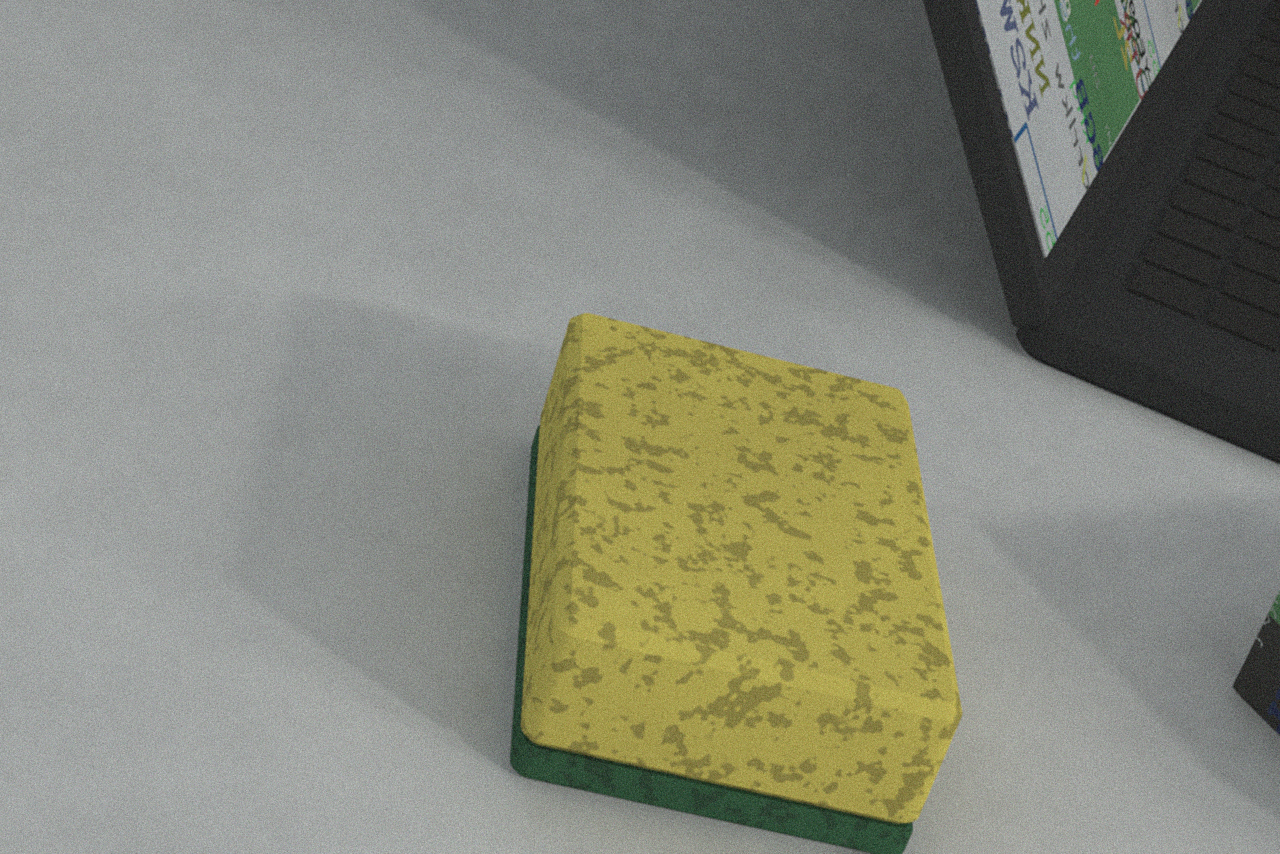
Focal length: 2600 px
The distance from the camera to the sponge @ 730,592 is 40.0 cm.
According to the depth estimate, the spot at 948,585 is 47.8 cm from the camera.
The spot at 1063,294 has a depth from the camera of 57.0 cm.
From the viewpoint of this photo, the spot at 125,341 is 47.1 cm away.
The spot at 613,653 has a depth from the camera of 38.4 cm.
